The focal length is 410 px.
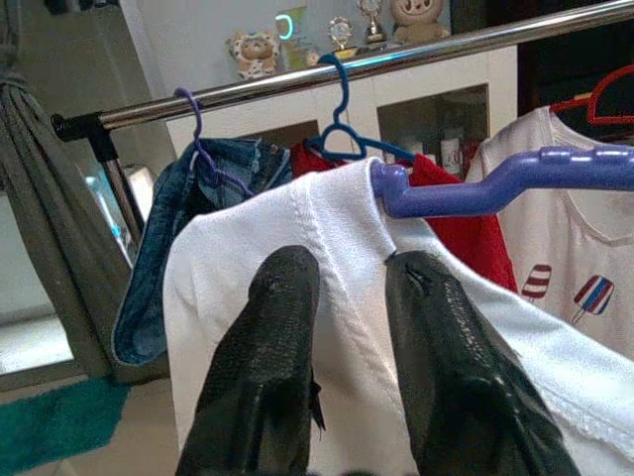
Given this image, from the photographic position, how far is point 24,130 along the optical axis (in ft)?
3.134

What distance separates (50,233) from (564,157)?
3.914 ft

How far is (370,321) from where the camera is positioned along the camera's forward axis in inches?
4.29

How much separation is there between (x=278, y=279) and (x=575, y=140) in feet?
1.621

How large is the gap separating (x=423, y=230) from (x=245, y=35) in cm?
105.9

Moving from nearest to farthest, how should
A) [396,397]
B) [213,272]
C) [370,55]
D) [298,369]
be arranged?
[298,369] < [396,397] < [213,272] < [370,55]

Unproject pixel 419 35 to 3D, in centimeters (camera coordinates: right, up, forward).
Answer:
(25.7, 51.7, 101.6)

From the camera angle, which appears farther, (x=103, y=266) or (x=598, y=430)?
(x=103, y=266)

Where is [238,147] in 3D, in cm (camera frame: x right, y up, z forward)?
(-8.6, 9.8, 43.2)

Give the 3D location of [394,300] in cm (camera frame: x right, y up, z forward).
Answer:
(1.7, -1.4, 9.0)

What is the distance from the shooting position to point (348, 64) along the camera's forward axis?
39.9 cm

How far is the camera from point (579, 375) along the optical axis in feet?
0.376

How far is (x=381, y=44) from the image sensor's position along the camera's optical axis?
101.7 cm

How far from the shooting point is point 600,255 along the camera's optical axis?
0.470 m

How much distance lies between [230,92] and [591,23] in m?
0.364

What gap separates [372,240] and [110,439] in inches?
47.59

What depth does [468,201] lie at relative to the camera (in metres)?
0.116

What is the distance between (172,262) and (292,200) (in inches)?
2.09

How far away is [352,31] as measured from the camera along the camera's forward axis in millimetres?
1015

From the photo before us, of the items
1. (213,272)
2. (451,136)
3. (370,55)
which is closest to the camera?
(213,272)

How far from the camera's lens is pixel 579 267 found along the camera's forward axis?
0.490m

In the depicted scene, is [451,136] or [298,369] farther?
[451,136]

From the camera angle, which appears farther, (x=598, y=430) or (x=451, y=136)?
(x=451, y=136)
